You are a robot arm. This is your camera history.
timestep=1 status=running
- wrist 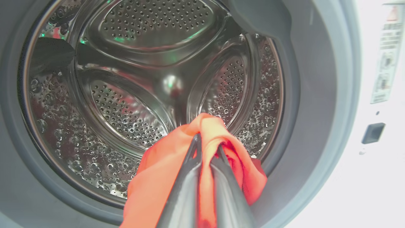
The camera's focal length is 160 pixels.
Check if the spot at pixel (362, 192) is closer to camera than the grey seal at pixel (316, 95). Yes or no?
no
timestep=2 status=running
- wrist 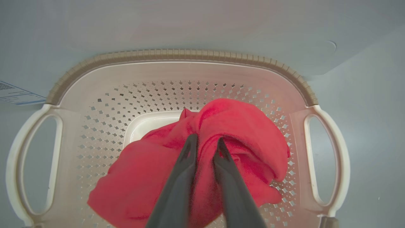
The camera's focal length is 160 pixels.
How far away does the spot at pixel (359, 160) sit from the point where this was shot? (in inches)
~10.9 inches
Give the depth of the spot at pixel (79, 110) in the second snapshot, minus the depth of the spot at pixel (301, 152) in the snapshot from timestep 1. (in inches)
1.5 inches
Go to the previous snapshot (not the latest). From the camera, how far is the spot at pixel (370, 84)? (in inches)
~4.3 inches
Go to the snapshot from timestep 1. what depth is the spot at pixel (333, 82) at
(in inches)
~4.2 inches
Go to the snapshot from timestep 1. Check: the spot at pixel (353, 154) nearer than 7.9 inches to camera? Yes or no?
yes
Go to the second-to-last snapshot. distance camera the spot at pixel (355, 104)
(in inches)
~4.4 inches
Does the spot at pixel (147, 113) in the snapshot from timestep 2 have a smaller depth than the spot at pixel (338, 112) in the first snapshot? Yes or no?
no
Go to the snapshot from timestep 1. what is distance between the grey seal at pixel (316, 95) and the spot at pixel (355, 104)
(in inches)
~1.1 inches
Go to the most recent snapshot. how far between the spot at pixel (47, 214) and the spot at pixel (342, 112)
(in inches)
~18.1 inches
